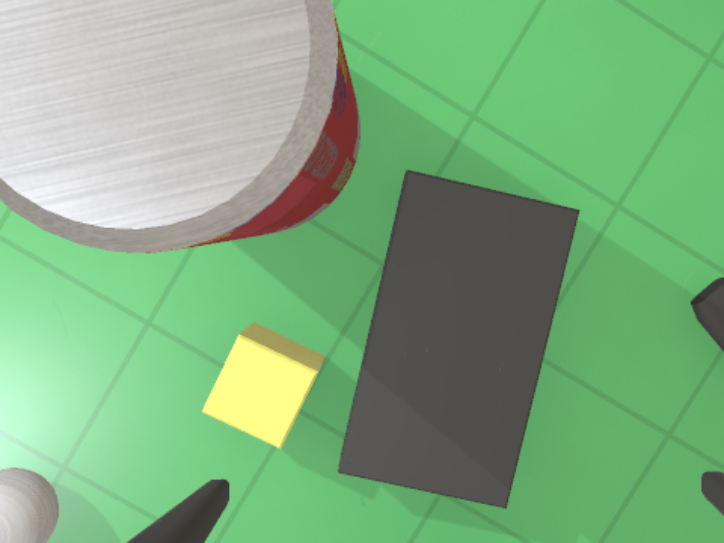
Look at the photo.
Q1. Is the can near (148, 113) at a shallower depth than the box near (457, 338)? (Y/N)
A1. Y

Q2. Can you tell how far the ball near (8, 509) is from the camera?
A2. ~224 millimeters

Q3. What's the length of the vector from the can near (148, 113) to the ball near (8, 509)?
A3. ~160 millimeters

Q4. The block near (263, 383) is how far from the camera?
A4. ~218 millimeters

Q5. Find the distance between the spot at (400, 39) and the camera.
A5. ~235 millimeters

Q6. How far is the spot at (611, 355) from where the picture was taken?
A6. ~240 millimeters

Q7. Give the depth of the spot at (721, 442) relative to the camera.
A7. ~242 millimeters

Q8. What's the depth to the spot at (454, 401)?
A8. ~220 millimeters

